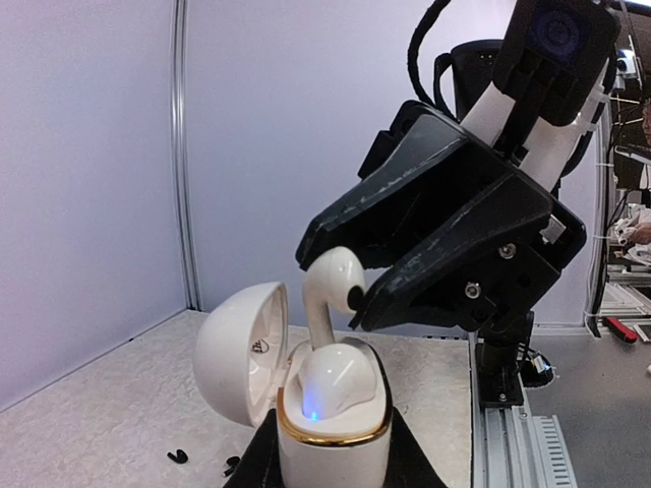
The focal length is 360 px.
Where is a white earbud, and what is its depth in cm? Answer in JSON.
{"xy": [333, 282], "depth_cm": 8.4}
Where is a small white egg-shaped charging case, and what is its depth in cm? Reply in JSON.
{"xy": [351, 442], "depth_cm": 5.5}
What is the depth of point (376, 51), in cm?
69.6
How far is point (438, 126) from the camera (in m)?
0.129
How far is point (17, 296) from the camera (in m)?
0.480
